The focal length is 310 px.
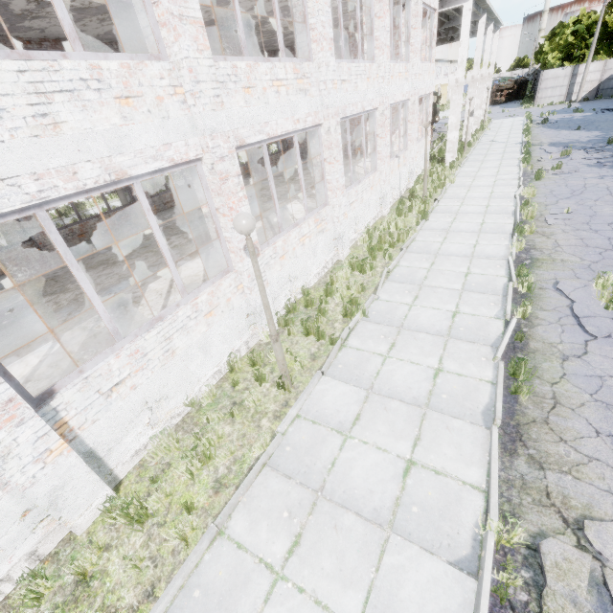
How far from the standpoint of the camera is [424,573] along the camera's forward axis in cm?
343

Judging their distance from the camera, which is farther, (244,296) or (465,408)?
(244,296)

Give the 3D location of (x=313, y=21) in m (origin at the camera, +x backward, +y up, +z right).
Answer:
(-7.23, 6.72, 0.17)

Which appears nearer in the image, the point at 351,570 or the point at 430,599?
the point at 430,599

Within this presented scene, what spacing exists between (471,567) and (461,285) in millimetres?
6228

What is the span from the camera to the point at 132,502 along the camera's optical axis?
4172mm

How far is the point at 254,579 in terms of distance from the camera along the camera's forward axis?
11.9 feet

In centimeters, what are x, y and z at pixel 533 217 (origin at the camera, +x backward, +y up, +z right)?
(-1084, 313, 801)

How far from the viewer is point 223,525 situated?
164 inches

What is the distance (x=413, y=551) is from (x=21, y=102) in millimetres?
6629

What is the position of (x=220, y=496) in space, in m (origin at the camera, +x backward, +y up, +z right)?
(-4.50, -2.79, -1.26)

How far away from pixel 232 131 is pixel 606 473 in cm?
779

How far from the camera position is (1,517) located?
3703mm

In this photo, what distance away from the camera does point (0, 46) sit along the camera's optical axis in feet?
32.8

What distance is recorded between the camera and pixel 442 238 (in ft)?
35.2

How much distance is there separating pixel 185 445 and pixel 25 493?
6.80 ft

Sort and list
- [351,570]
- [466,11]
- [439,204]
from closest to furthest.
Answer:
[351,570] < [439,204] < [466,11]

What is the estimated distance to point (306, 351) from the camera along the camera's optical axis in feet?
22.6

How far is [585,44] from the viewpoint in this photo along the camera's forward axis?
34.9 m

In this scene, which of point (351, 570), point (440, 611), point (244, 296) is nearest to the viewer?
point (440, 611)

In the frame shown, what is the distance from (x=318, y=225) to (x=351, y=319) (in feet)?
10.6

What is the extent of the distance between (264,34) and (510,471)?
2075 centimetres

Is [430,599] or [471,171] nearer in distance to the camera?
[430,599]
